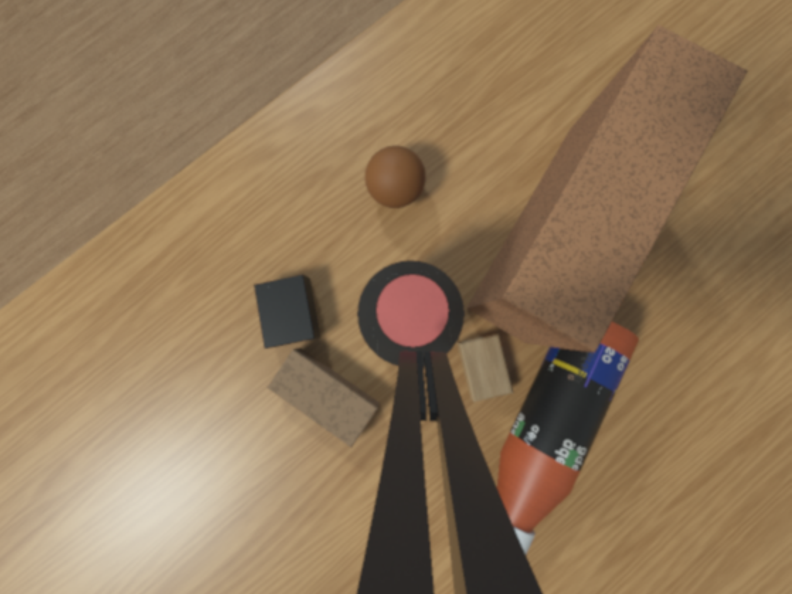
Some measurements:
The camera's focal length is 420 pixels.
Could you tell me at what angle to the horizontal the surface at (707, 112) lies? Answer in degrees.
0 deg
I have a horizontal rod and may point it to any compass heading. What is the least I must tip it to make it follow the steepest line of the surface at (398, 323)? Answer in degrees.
0 deg
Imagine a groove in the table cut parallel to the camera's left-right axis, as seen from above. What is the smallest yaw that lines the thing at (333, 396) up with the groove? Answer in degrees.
34 deg
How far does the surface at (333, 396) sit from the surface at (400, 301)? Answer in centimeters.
13 cm
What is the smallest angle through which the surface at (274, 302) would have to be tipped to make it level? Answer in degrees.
0 deg
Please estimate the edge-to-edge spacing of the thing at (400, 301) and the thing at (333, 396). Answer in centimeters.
3 cm
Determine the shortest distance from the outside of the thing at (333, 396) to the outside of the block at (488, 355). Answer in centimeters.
6 cm
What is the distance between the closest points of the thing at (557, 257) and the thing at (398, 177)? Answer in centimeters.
7 cm
